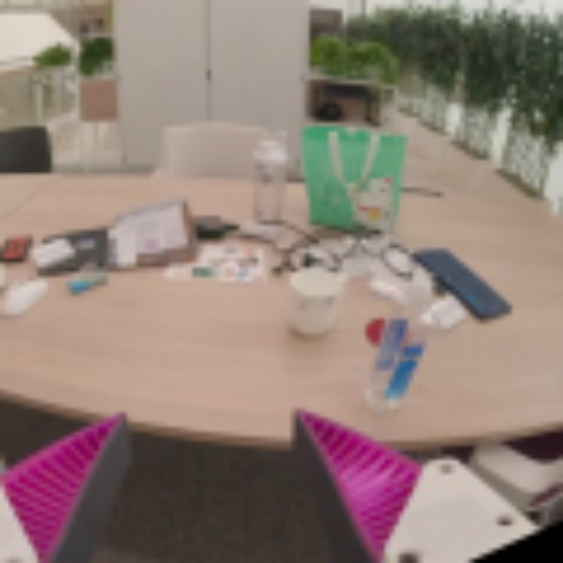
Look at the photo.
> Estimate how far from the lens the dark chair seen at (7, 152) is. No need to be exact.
about 157 centimeters
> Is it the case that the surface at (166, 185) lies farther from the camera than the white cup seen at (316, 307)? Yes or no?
yes
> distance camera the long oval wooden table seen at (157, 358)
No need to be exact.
about 63 centimeters
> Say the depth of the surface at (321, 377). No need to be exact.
about 64 centimeters
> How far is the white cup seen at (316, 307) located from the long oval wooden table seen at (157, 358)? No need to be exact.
about 27 centimeters
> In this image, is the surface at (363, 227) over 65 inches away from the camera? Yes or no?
no
